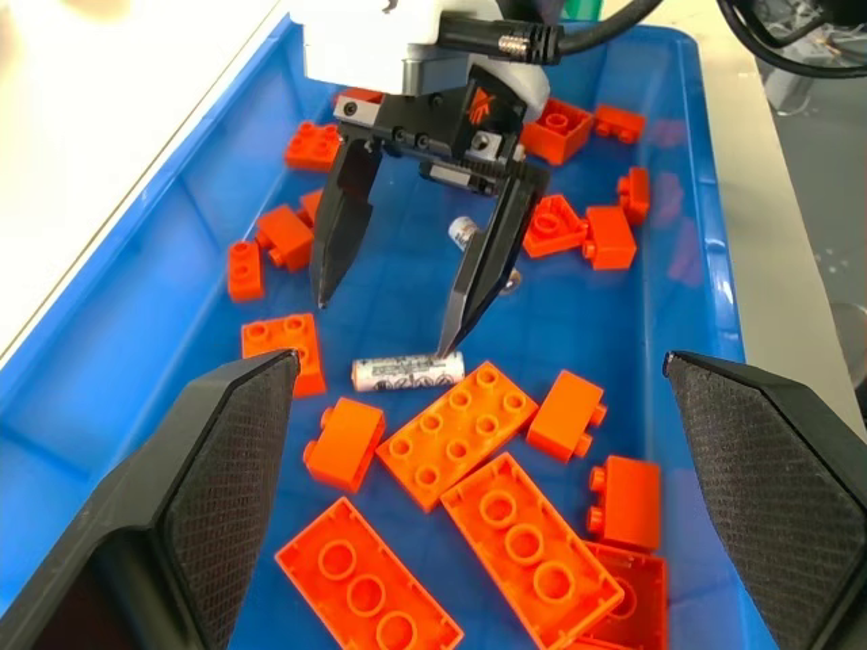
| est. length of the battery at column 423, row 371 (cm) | 5 |
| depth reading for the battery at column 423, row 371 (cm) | 22 |
